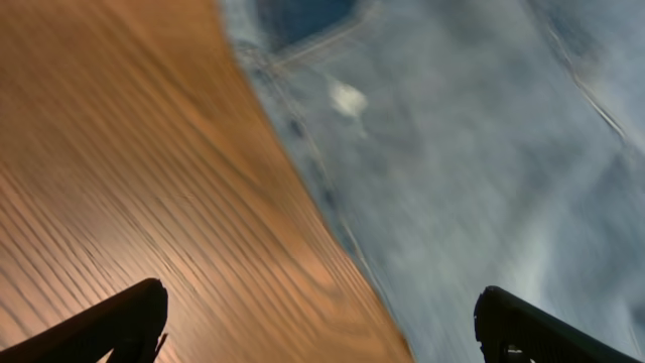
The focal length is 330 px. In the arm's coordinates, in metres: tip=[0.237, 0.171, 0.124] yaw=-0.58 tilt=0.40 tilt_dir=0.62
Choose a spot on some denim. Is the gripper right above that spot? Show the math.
Denim: pixel (454, 107)
Spot straight below the gripper: (292, 213)
Gap right in the picture ≈ 0.119 m
Gap up in the picture ≈ 0.078 m
Picture right, in the arm's axes = (cos(yaw), sin(yaw)) = (cos(-0.58), sin(-0.58)) = (0.836, -0.548)
Picture up, in the arm's axes = (-sin(yaw), cos(yaw)) = (0.548, 0.836)
Move = gap right × picture right + gap up × picture up = 0.119 × (0.836, -0.548) + 0.078 × (0.548, 0.836) = (0.142, 0.000) m
Target = tip + move = (0.237, 0.171) + (0.142, 0.000) = (0.379, 0.171) m
Distance to move = √(0.142² + 0.000²) = 0.142 m
Lined up (within 0.02 m)? 0.142 ≥ 0.02, so no
